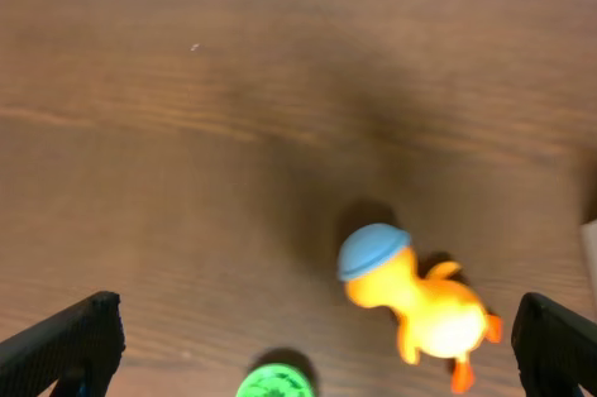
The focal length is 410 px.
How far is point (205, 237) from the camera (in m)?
0.33
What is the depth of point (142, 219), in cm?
33.9
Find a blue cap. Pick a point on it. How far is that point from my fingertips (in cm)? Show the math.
Where the fingertips would meet: pixel (307, 315), depth ≈ 9.5 cm
Blue cap: pixel (377, 240), depth ≈ 26.8 cm
Ahead = object depth − fingertip depth = 26.8 − 9.5 = 17.3 cm
Right of the fingertips ≈ 4.4 cm
Down from the fingertips ≈ 1.2 cm
Total distance = √(ahead² + right² + down²) = √(17.3² + 4.4² + 1.2²) = 17.9 cm
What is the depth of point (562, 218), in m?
0.32
